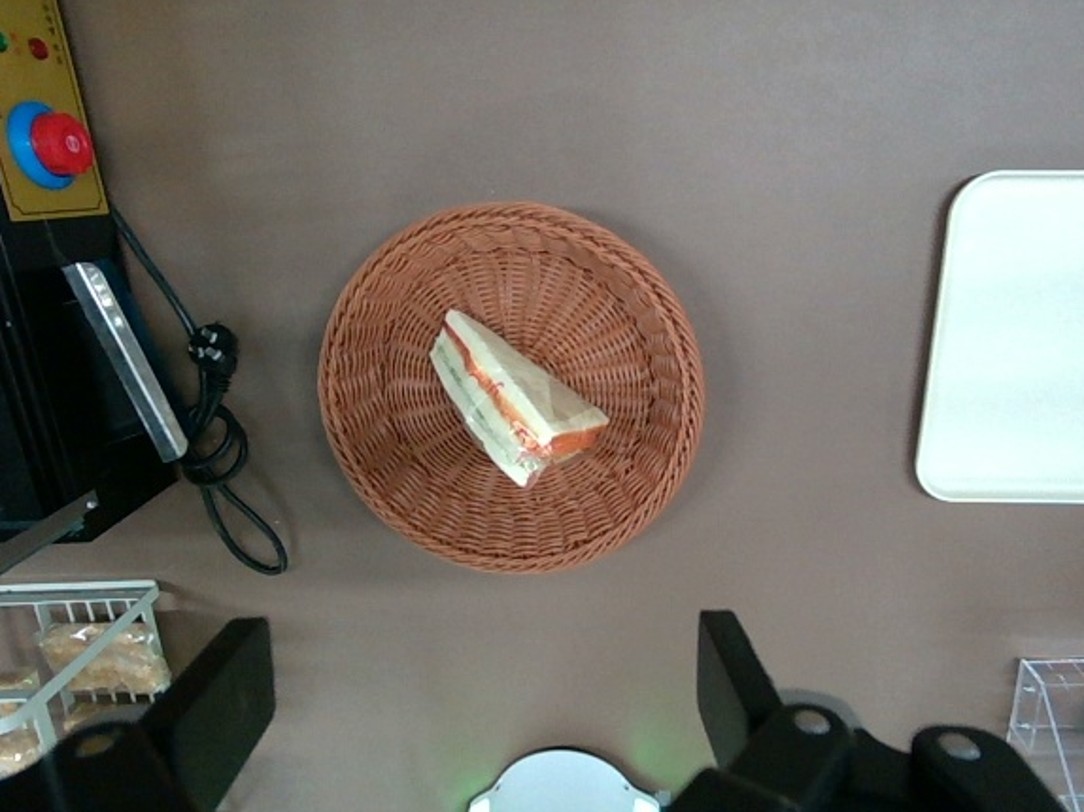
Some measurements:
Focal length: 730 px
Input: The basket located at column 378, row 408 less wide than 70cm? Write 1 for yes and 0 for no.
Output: 1
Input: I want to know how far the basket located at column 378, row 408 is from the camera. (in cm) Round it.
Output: Approximately 60cm.
